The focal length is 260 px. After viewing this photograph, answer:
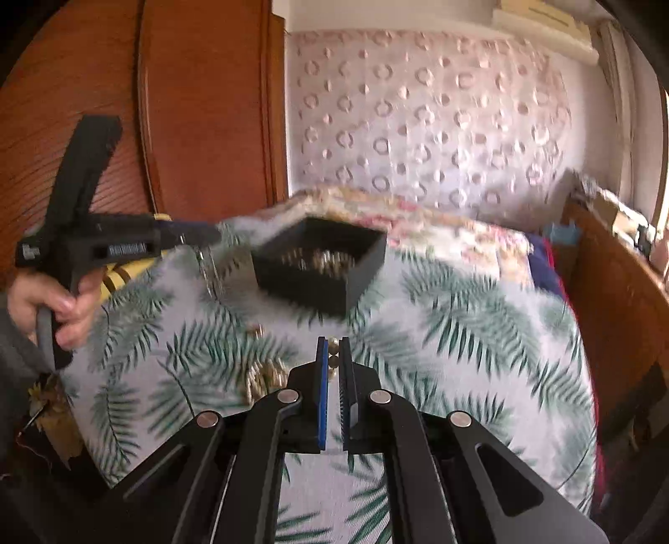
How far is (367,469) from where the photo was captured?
0.152 metres

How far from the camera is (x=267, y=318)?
0.285 metres

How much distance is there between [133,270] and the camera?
0.544m

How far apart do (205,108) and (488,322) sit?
1.193 metres

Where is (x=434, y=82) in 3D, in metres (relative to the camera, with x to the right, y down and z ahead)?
(0.753, -1.488, 1.376)

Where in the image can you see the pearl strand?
(261, 378)

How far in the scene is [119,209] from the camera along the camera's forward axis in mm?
650

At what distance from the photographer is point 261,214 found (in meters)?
1.169

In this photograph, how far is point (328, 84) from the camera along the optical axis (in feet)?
5.558

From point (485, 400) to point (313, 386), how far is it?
19.3cm

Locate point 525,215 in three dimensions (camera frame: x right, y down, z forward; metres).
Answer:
(1.532, -0.536, 1.581)

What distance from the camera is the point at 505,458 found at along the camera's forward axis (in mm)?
47

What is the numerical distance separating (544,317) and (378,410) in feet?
1.087

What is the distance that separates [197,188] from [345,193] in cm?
83.2

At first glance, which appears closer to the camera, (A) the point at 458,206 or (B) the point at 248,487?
(B) the point at 248,487

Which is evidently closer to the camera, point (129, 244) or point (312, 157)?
point (129, 244)

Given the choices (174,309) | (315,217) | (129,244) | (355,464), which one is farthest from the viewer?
(315,217)

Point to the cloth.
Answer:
[460,327]

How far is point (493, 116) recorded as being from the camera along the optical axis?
1321 millimetres
